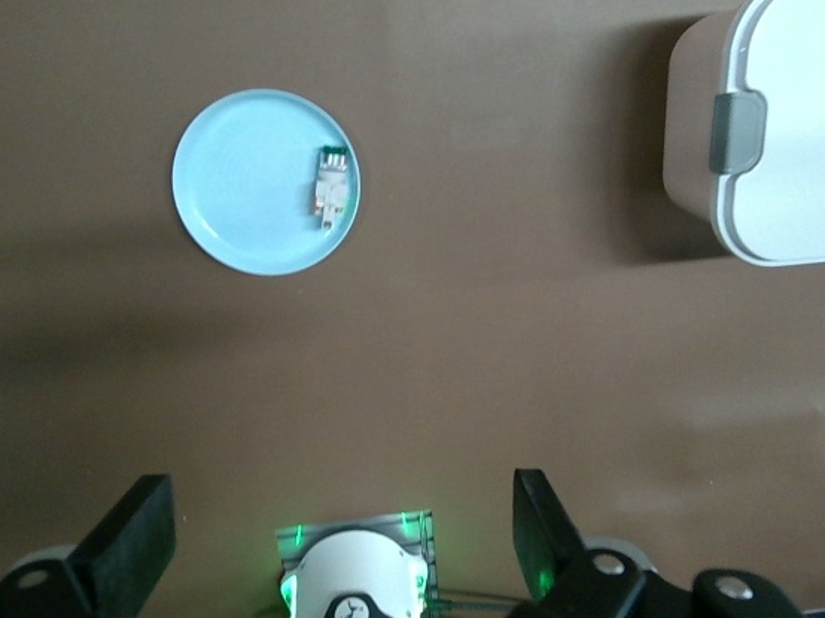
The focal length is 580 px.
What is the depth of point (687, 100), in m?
0.534
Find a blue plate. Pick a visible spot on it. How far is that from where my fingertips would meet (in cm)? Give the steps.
Where the fingertips would meet: at (347, 484), depth ≈ 16.4 cm
Blue plate: at (247, 152), depth ≈ 57.6 cm
Ahead = object depth - fingertip depth = 57.6 - 16.4 = 41.2 cm
Right of the fingertips ≈ -12.5 cm
Down from the fingertips ≈ -17.6 cm
Straight-line distance = √(ahead² + right² + down²) = √(41.2² + (-12.5)² + (-17.6)²) = 46.5 cm
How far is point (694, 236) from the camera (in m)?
0.643
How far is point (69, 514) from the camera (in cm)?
68.5
